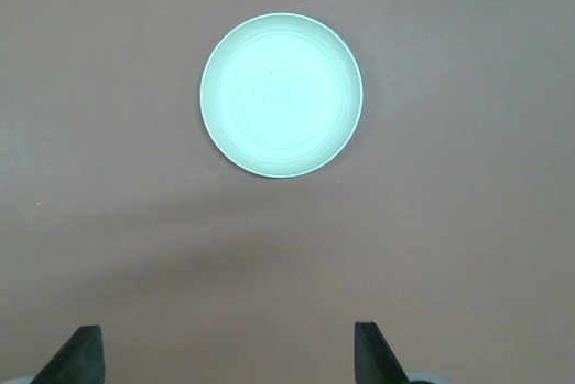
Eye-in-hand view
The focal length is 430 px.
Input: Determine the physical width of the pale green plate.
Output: about 22.3 cm
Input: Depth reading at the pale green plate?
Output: about 60.4 cm
